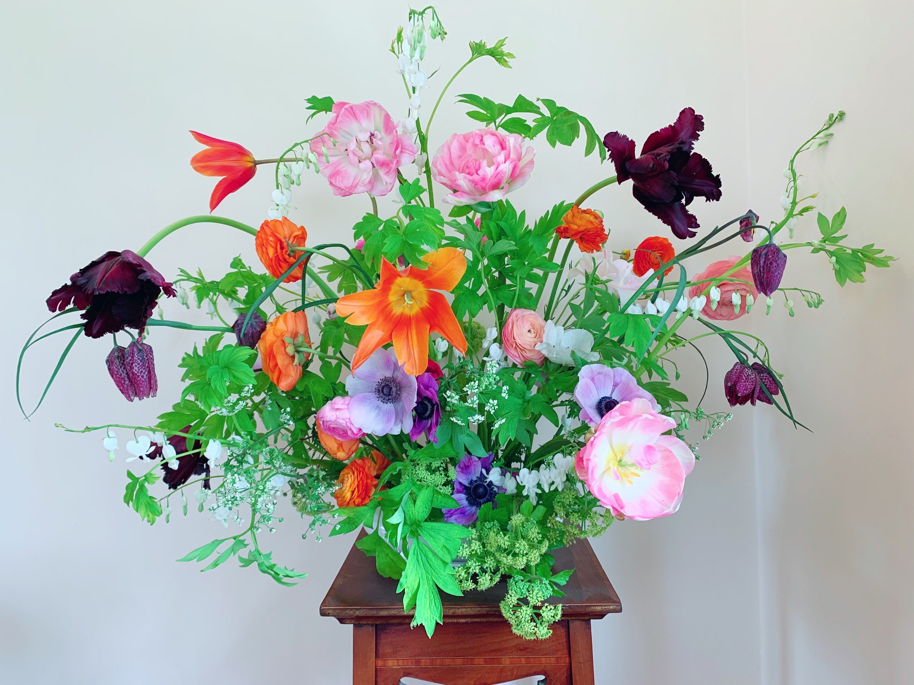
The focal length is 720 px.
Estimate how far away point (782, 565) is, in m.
0.882
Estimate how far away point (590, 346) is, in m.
0.625
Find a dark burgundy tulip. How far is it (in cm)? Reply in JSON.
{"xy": [667, 171], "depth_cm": 58.0}
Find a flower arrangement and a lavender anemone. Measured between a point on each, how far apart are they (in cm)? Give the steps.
Flower arrangement: pixel (446, 346), depth ≈ 64.8 cm
Lavender anemone: pixel (381, 395), depth ≈ 61.5 cm
Difference in the image plane ≈ 6.9 cm
Depth difference = 64.8 - 61.5 = 3.3 cm
Straight-line distance = √(difference in the image plane² + depth difference²) = √(6.9² + 3.3²) = 7.6 cm
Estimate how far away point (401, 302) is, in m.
0.553
